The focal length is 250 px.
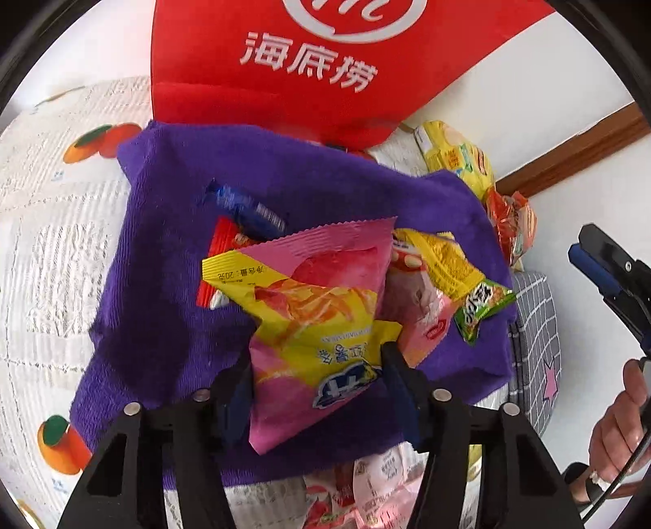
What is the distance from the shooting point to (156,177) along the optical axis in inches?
4.52

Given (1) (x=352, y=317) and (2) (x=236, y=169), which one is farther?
(2) (x=236, y=169)

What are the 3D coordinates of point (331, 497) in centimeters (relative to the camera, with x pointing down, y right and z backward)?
(13.8, 0.7, -11.7)

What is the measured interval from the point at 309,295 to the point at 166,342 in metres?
0.088

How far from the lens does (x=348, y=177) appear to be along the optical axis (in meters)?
0.189

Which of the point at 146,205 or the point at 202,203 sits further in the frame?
the point at 202,203

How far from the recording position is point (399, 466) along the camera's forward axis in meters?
0.138

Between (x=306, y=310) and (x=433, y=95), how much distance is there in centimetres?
20.9

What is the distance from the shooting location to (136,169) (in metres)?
0.110

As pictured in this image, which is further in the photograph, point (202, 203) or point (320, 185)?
point (320, 185)

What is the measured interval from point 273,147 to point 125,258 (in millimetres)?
120

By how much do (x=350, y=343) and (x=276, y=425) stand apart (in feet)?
0.164

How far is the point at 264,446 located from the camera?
96 mm

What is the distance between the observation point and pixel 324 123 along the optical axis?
187 millimetres

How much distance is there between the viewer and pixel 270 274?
9.6cm

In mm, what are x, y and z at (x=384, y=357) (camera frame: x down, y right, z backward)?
(32, 27, -102)

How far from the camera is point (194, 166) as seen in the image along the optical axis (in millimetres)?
137

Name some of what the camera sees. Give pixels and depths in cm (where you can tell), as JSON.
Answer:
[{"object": "purple towel", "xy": [171, 261], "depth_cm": 12.9}, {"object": "pale pink packet", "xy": [423, 309], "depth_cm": 12.7}, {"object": "fruit-print tablecloth", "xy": [53, 228]}, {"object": "green packet", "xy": [482, 309], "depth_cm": 19.1}, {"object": "blue wrapper", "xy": [244, 208], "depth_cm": 12.7}, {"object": "red packet", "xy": [222, 248]}]
